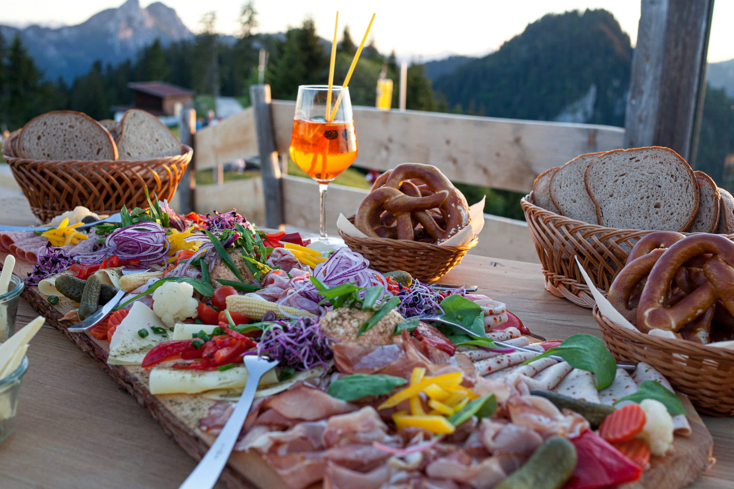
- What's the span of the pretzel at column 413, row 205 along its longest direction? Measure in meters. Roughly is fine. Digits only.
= 0.13
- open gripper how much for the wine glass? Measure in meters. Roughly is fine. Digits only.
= 0.08
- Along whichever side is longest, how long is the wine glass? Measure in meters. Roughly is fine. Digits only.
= 0.21
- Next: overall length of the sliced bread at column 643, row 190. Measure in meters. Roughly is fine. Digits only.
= 0.13
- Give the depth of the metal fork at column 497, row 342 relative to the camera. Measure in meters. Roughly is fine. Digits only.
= 0.65
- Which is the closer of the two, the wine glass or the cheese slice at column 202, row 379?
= cheese slice
